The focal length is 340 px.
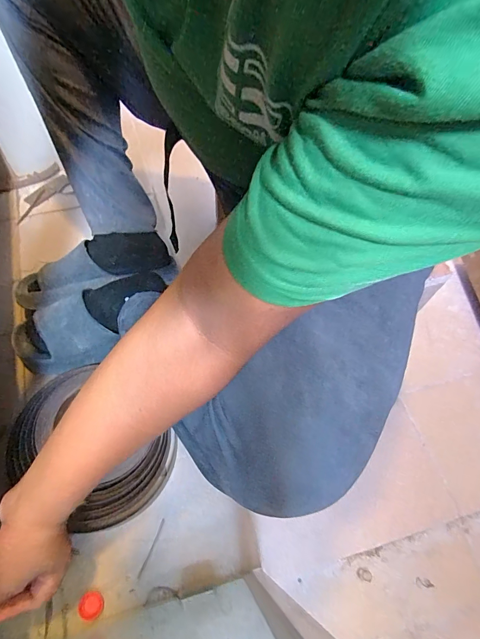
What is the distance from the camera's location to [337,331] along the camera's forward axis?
0.26 m

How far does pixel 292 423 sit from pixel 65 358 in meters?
0.43

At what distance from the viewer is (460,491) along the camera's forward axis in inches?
19.68

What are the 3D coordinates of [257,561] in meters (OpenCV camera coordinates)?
(0.023, 0.335, 0.422)

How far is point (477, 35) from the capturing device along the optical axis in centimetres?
10.3

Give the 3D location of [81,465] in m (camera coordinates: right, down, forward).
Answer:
(-0.136, 0.126, 0.265)

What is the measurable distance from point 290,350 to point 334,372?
1.43 inches

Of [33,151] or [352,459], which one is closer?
[352,459]

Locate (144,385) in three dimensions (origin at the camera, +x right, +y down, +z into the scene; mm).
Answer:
(-77, 55, 261)

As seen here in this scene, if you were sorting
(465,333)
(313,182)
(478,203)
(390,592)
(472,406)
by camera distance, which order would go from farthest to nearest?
(465,333)
(472,406)
(390,592)
(313,182)
(478,203)

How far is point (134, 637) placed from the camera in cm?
36.9

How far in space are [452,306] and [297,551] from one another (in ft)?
1.75

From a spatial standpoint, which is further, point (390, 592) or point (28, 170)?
point (28, 170)

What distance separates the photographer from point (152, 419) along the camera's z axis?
26.3cm

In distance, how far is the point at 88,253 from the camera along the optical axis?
56.5cm

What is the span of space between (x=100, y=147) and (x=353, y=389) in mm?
517

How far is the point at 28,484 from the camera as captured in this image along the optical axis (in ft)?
0.95

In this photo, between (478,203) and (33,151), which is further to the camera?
(33,151)

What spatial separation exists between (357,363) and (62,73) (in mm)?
538

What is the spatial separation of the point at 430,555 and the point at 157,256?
630 mm

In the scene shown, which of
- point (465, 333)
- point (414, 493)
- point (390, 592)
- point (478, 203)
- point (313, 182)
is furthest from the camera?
point (465, 333)

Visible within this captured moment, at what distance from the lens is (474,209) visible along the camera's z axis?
5.66 inches

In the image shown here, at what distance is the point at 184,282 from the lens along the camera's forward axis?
262 millimetres
